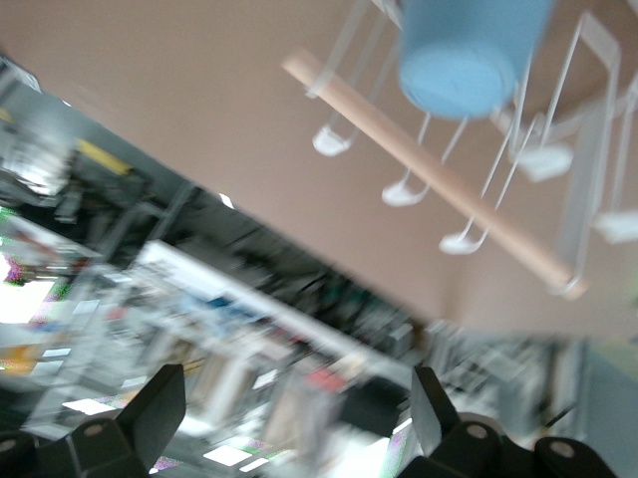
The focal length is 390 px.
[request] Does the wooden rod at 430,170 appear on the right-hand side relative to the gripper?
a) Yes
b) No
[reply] a)
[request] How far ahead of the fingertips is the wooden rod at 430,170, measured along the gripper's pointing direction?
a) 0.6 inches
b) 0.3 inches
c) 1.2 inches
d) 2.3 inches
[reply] d)
